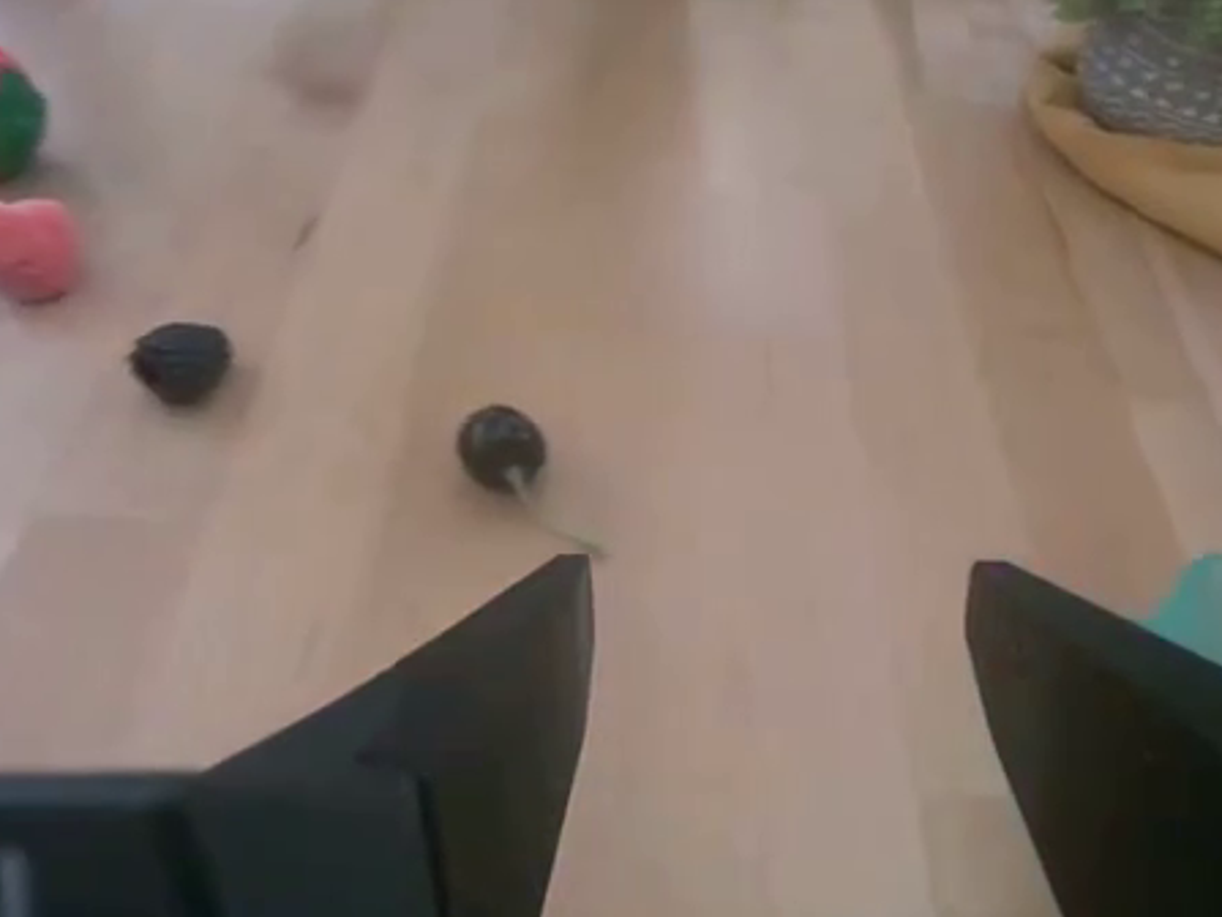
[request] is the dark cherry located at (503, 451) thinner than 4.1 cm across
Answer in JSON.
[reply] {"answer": true}
